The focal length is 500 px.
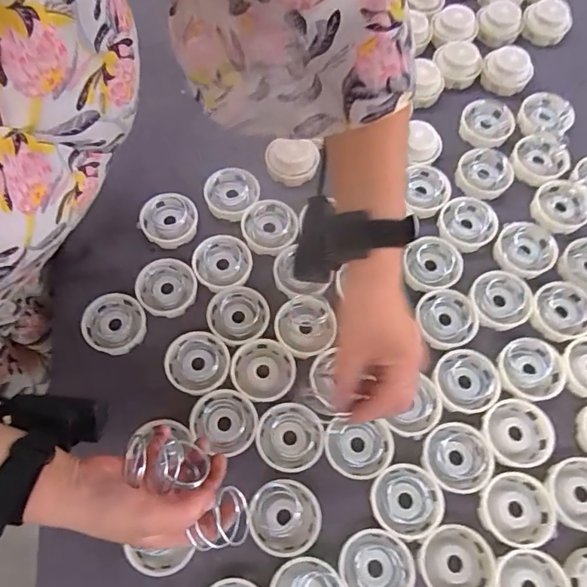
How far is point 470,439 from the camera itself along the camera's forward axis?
47.1 cm

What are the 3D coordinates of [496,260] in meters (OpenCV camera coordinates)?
(0.219, -0.035, 0.555)

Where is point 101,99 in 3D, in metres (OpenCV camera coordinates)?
(-0.120, -0.120, 0.310)

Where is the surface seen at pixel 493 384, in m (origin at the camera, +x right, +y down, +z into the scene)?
(0.193, 0.089, 0.491)

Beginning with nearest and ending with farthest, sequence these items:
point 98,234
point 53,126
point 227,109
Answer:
point 53,126 → point 227,109 → point 98,234

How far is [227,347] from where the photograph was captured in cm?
49.2

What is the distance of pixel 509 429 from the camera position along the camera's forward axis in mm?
474

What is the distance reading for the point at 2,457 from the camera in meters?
0.311

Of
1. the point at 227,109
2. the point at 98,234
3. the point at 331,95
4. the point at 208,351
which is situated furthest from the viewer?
the point at 98,234

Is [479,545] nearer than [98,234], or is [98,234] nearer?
[479,545]

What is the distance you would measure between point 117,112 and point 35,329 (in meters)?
0.285

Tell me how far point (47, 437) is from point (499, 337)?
1.409 ft

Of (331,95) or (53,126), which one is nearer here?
(53,126)

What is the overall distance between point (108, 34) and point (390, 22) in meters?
0.178

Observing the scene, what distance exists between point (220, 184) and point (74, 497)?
1.232 feet

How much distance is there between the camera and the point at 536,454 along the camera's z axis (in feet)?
1.547

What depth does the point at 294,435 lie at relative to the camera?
1.508 ft

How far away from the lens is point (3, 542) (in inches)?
31.31

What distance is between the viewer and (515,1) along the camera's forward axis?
2.289ft

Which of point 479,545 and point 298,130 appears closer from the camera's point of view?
point 298,130

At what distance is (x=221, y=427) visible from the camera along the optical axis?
459 mm

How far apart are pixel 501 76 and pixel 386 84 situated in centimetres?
39.7

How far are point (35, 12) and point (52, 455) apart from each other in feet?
0.863
